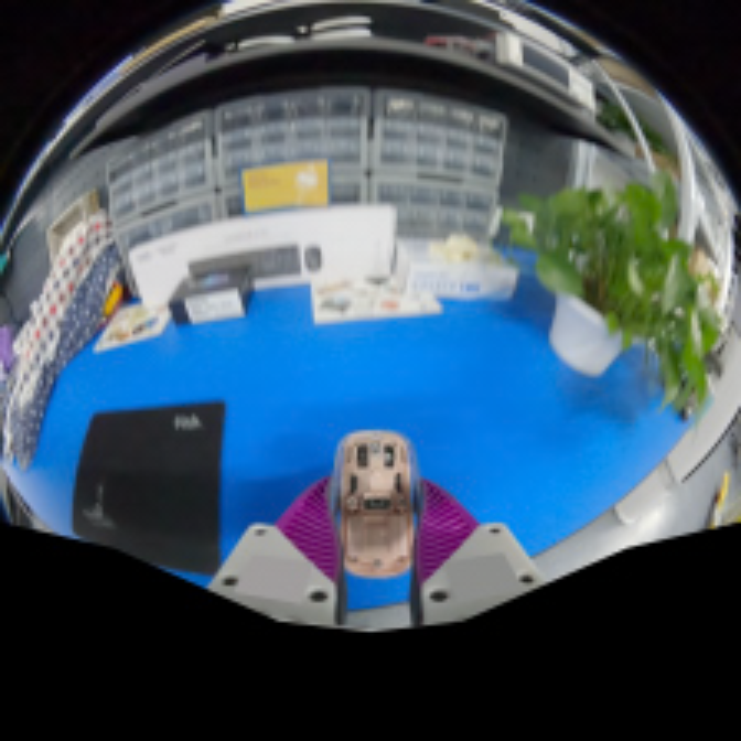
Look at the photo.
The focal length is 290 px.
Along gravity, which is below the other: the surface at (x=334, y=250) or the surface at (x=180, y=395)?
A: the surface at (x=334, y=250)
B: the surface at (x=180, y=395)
B
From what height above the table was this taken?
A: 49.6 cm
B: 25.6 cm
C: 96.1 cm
B
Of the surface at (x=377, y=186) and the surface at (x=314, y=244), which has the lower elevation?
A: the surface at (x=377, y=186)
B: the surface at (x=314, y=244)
B
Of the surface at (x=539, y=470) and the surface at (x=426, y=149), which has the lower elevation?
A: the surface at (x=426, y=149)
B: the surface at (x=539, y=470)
B
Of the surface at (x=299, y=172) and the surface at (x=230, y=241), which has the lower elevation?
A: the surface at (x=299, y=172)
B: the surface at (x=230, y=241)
B
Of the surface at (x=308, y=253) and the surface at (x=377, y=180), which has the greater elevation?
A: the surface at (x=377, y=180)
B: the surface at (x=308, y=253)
A
